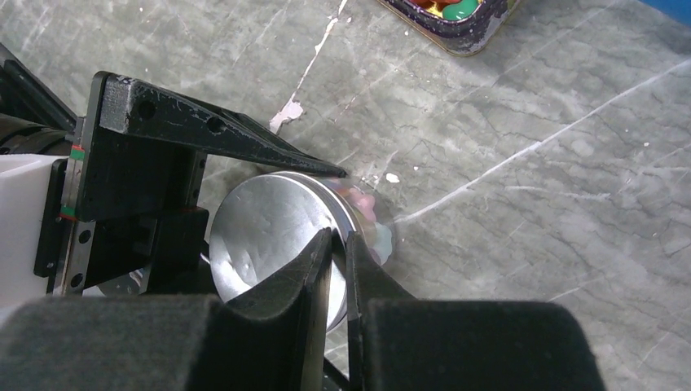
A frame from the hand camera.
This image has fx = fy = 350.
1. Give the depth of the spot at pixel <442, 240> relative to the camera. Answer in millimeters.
Somewhere near 207 millimeters.
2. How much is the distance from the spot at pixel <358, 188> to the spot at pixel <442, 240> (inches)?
Somewhere around 2 inches.
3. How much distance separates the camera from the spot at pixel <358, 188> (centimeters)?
Somewhere near 22 centimeters.
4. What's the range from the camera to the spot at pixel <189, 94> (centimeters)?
26 centimeters or so.
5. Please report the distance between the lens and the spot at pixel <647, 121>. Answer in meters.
Its depth is about 0.16 meters.
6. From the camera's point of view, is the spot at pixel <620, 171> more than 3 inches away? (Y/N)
Y.
